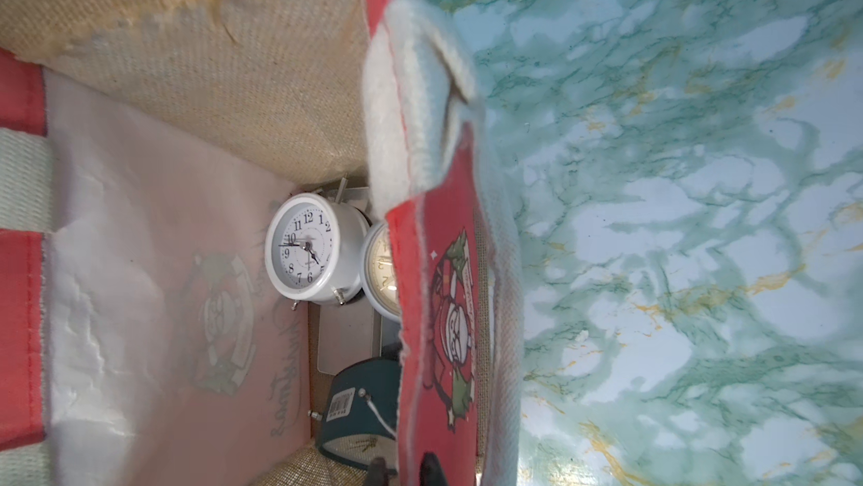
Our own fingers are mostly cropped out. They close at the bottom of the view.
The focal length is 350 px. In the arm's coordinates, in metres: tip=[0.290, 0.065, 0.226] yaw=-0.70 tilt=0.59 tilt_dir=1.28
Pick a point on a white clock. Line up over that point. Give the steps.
White clock: pixel (316, 234)
Spot straight below the gripper: (455, 360)
Error right in the picture ≈ -0.108 m
Error up in the picture ≈ 0.097 m
Picture right, in the arm's axes = (cos(yaw), sin(yaw)) = (cos(-0.70), sin(-0.70)) = (0.765, -0.644)
Picture up, in the arm's axes = (-sin(yaw), cos(yaw)) = (0.644, 0.765)
Move = error right × picture right + error up × picture up = -0.108 × (0.765, -0.644) + 0.097 × (0.644, 0.765) = (-0.020, 0.144) m
Goal = tip + move = (0.290, 0.065) + (-0.020, 0.144) = (0.270, 0.209) m
Length of the move = √((-0.020)² + 0.144²) = 0.145 m
Already lined up (within 0.02 m)? 0.145 ≥ 0.02, so no
